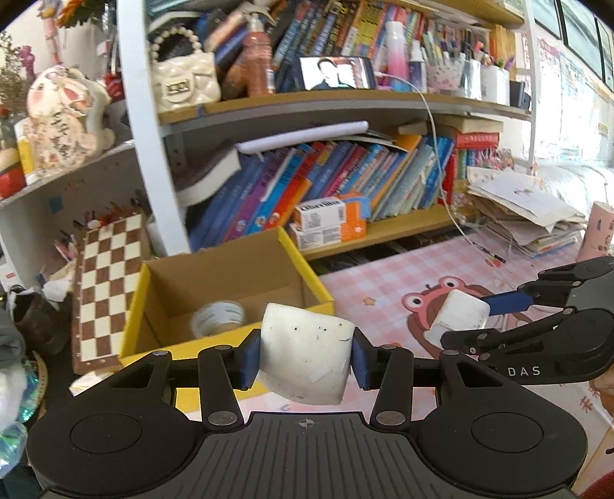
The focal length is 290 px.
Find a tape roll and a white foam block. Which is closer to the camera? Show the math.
Tape roll: pixel (219, 319), depth ≈ 43.1 cm
White foam block: pixel (305, 355), depth ≈ 12.8 cm
Compare the depths: 12.8 < 43.1
Answer: white foam block
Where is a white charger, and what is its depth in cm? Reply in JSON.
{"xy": [457, 317], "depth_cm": 20.9}
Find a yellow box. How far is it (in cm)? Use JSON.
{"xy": [154, 319], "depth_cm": 37.5}
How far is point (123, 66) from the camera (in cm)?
26.4
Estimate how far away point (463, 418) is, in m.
0.055
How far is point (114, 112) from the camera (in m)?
0.375
